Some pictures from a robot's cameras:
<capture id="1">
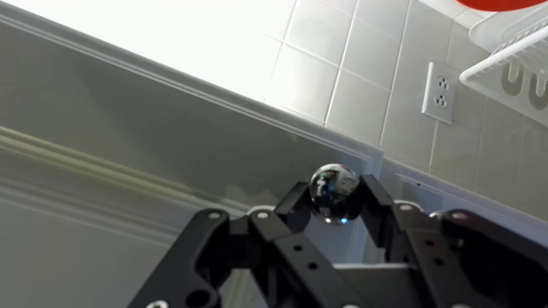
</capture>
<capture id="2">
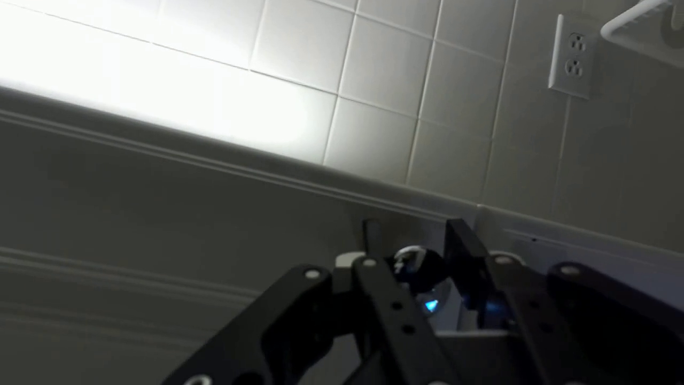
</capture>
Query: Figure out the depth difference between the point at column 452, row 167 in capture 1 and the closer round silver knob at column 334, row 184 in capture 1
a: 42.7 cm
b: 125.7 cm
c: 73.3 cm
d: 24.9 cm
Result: a
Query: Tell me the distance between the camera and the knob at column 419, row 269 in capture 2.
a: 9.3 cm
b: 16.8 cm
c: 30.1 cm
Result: b
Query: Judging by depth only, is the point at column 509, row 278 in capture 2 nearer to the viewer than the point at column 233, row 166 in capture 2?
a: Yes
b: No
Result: a
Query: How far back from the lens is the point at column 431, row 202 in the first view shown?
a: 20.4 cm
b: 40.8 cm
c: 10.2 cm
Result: a
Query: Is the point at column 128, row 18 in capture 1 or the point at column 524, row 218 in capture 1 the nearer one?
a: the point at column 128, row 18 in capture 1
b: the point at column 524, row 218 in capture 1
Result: b
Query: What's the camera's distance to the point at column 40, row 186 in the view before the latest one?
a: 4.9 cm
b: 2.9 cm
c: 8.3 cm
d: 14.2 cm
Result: d
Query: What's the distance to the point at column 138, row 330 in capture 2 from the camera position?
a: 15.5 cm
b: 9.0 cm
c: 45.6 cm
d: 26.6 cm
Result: a
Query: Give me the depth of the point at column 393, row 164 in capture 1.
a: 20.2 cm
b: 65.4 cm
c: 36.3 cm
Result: a
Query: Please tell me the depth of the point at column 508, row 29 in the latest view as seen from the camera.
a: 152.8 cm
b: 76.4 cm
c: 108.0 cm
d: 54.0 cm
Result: d
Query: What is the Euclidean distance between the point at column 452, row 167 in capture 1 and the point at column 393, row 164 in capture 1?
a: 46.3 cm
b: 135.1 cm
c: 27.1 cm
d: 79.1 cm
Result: a
